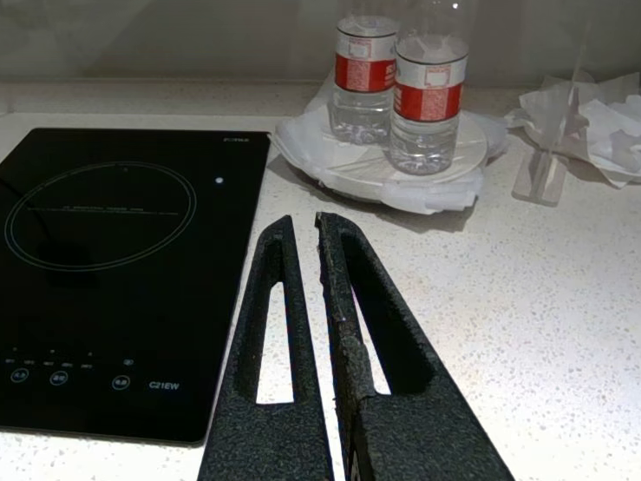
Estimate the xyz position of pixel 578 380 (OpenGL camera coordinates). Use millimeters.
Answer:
(184, -101, -417)

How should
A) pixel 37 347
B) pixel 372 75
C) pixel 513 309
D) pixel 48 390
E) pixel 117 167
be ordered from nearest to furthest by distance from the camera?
pixel 48 390 < pixel 37 347 < pixel 513 309 < pixel 372 75 < pixel 117 167

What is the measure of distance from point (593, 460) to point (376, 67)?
0.388m

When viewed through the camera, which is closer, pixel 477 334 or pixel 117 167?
pixel 477 334

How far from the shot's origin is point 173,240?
516 millimetres

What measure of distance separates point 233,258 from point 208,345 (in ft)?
0.339

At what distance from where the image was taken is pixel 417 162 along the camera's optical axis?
56.4 centimetres

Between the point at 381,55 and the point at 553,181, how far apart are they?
0.734 feet

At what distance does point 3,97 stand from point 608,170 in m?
0.748

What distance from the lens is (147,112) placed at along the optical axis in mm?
719

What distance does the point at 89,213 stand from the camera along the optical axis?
54.7cm

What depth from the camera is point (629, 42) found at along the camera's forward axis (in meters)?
0.688

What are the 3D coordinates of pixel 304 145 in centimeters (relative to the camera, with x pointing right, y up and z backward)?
(-1.8, 9.8, -58.1)

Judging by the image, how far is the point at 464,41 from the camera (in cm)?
49.4

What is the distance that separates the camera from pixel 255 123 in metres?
0.705

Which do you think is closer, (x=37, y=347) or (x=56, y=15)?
(x=37, y=347)

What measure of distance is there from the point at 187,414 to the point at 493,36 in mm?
561

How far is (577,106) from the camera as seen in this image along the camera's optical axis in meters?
0.592

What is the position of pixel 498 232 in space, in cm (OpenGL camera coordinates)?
(16.8, 0.7, -55.1)

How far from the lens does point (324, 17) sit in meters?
0.669

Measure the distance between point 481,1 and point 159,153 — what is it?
410mm

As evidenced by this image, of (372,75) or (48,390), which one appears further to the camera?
(372,75)

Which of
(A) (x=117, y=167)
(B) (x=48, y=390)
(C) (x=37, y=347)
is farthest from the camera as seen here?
(A) (x=117, y=167)
